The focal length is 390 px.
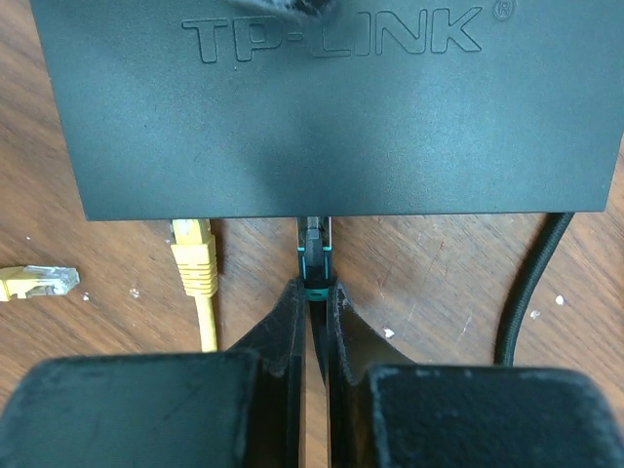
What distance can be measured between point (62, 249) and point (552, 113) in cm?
17.7

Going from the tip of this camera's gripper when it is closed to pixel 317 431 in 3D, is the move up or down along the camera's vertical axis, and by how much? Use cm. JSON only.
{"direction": "down", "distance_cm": 7.1}

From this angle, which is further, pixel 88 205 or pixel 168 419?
pixel 88 205

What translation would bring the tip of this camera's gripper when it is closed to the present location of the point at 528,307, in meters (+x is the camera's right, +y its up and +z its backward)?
(0.084, -0.009, -0.001)

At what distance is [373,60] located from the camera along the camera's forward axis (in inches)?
3.89

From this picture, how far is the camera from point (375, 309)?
154mm

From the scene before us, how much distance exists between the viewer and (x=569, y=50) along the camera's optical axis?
0.096 meters

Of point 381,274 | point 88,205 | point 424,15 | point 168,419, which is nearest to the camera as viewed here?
point 168,419

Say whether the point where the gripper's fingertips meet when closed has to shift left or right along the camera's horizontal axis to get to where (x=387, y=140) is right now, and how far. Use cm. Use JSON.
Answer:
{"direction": "right", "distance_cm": 2.0}

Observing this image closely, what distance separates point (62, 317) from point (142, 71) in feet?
0.388

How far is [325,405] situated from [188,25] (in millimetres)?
154

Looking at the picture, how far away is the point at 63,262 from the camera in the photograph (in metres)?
0.155

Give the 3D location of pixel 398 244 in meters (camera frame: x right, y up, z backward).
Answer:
(0.029, -0.002, -0.144)

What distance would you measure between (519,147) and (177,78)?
0.095 meters

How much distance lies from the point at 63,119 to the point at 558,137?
138mm

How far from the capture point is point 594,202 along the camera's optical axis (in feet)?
0.358

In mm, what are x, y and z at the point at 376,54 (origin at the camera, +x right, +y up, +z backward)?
(15, 48, -98)

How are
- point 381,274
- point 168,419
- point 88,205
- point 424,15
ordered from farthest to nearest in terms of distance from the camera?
point 381,274, point 88,205, point 424,15, point 168,419

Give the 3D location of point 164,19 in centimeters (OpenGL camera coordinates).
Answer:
(-4.0, 5.7, -9.8)

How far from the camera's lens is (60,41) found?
101 millimetres

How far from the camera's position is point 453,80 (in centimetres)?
9.9

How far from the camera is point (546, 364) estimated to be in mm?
159

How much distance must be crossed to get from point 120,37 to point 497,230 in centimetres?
13.5

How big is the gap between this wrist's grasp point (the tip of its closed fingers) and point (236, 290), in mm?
33

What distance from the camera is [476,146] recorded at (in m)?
0.105

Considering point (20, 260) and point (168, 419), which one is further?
point (20, 260)

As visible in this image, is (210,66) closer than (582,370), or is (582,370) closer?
(210,66)
